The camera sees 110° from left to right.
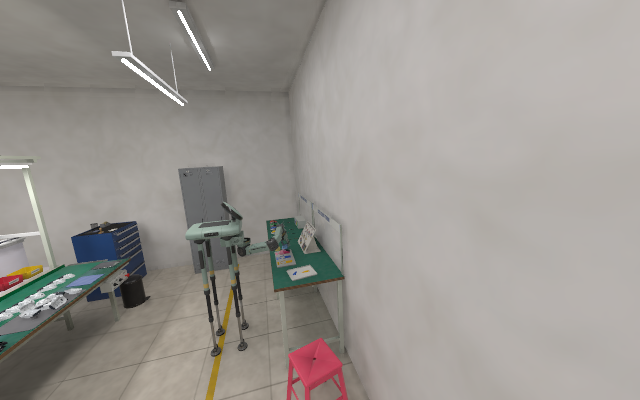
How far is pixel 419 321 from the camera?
1.051 metres

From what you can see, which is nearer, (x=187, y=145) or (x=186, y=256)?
(x=187, y=145)

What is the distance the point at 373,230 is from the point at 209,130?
373.6 centimetres

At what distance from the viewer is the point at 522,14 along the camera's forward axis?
54.8cm

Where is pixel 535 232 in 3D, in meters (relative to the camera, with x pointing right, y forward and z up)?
(0.536, 0.564, -0.081)

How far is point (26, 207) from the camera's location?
3.532 m

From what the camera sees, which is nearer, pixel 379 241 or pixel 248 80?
pixel 379 241

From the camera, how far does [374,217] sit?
1.385 m

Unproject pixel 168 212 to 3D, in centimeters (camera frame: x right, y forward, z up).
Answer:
(-270.4, 404.8, -22.3)

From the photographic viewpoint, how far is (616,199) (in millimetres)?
430

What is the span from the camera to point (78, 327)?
2.716 metres

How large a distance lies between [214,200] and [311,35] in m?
2.794

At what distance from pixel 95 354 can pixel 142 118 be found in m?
3.303

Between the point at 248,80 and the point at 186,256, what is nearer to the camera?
the point at 248,80

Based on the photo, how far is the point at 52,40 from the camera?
220.4cm

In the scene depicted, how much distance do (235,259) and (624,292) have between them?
8.216 feet

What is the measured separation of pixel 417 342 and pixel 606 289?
2.654 feet

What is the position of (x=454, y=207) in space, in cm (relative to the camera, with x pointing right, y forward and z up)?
(47.3, 79.7, -2.6)

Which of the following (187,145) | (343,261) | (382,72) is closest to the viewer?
(382,72)

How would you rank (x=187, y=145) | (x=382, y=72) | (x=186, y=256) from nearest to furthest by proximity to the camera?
(x=382, y=72) → (x=187, y=145) → (x=186, y=256)

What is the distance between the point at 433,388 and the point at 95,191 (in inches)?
200.37

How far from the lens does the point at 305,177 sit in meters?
3.409

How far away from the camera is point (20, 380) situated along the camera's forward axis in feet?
6.748
